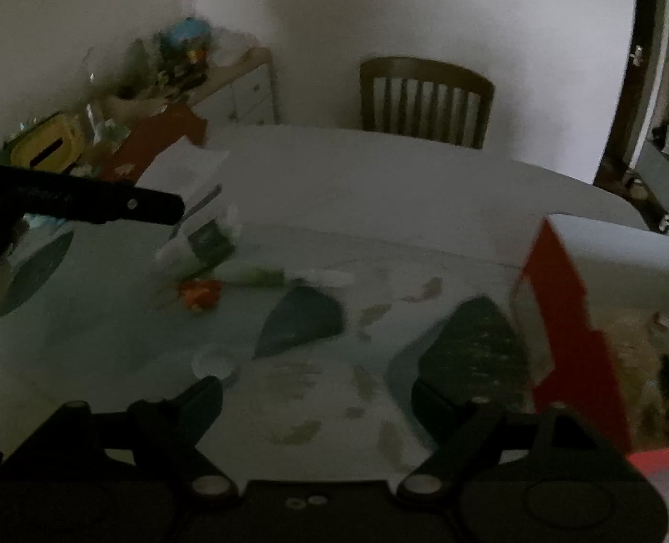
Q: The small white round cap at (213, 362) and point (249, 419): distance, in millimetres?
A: Best guess: 62 millimetres.
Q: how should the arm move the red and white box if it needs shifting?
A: keep it upright, it's open-topped
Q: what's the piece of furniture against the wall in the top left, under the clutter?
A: a white cabinet with drawers
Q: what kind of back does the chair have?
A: vertical slats
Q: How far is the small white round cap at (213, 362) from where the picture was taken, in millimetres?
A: It's roughly 289 millimetres from the lens.
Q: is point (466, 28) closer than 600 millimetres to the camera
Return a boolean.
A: false
